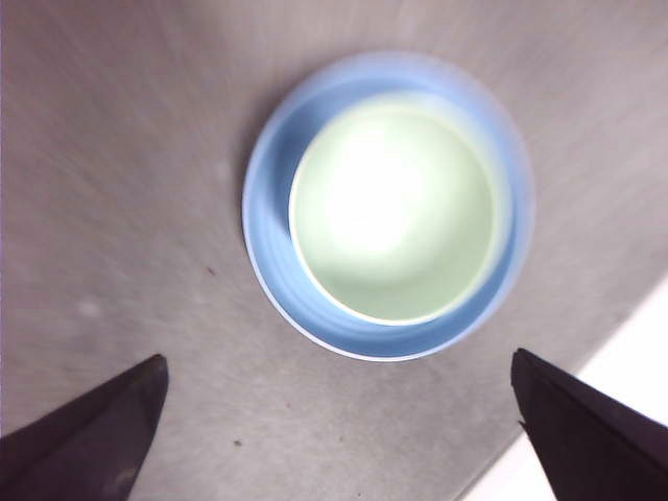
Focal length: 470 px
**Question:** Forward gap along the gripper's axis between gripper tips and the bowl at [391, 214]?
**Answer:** 22.6 centimeters

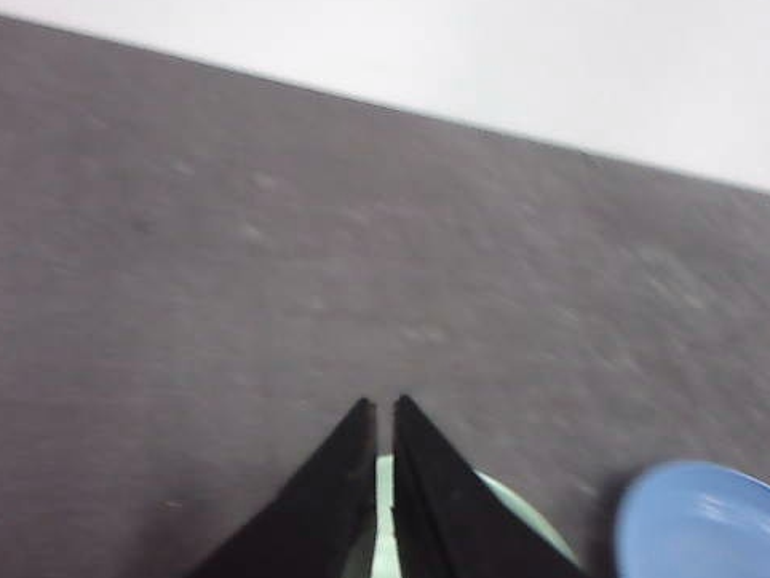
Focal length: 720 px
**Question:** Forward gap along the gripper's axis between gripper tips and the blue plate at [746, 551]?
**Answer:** 24.4 centimeters

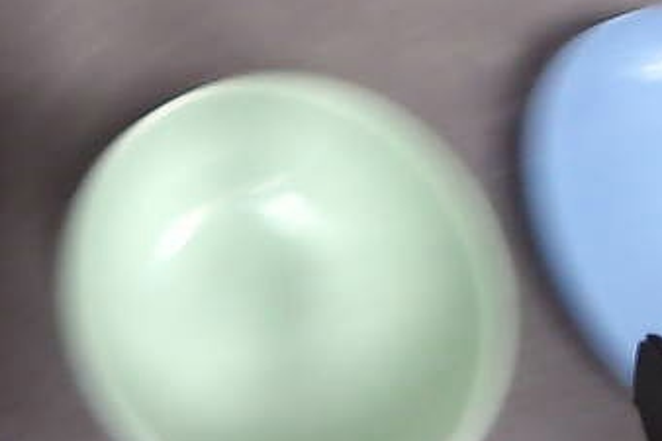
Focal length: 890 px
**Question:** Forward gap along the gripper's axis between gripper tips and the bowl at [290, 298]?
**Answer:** 17.7 centimeters

